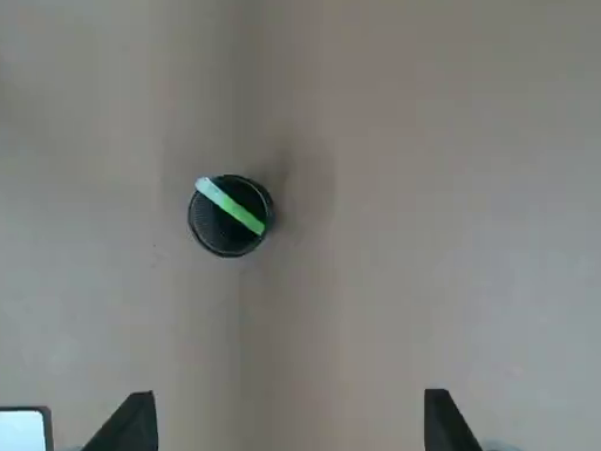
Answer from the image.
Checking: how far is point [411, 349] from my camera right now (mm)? 584 mm
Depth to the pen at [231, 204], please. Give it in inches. 20.0 in
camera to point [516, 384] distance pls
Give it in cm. 57.6 cm
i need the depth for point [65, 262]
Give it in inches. 24.2 in
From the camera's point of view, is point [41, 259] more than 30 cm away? yes
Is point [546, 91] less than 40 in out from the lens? yes
